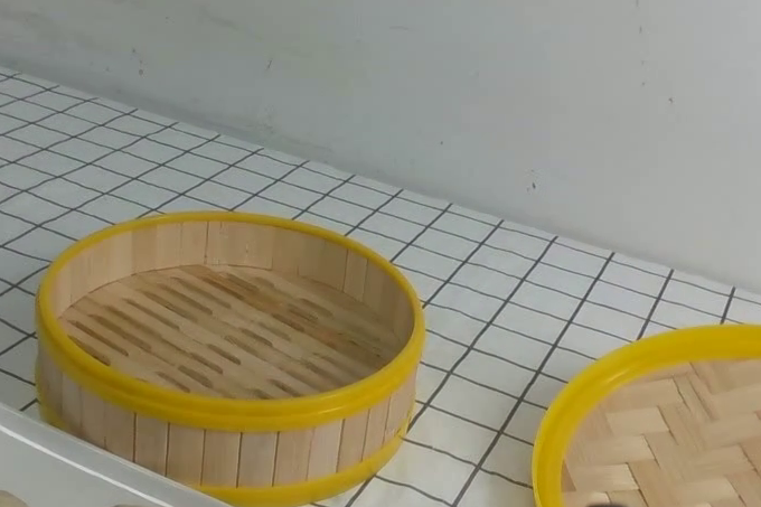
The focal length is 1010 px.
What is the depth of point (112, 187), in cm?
83.2
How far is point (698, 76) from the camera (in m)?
0.737
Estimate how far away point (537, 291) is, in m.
0.756
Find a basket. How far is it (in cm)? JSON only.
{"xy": [233, 326], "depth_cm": 62.4}
